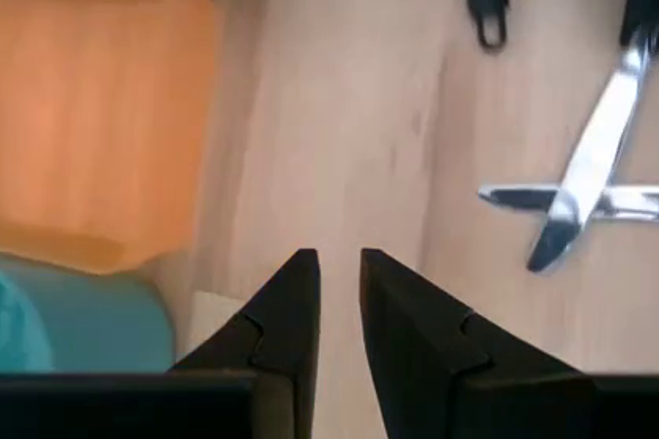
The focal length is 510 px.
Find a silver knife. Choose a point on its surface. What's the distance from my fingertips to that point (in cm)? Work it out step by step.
Where the fingertips would meet: pixel (341, 276), depth ≈ 11.0 cm
Silver knife: pixel (606, 132), depth ≈ 24.8 cm
Forward = object depth - fingertip depth = 24.8 - 11.0 = 13.8 cm
Right of the fingertips ≈ 14.4 cm
Down from the fingertips ≈ -4.6 cm
Distance = sqrt(forward^2 + right^2 + down^2) = sqrt(13.8^2 + 14.4^2 + (-4.6)^2) = 20.5 cm
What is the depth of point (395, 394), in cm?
8.1
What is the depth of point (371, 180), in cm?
28.9
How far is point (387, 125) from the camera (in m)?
0.288
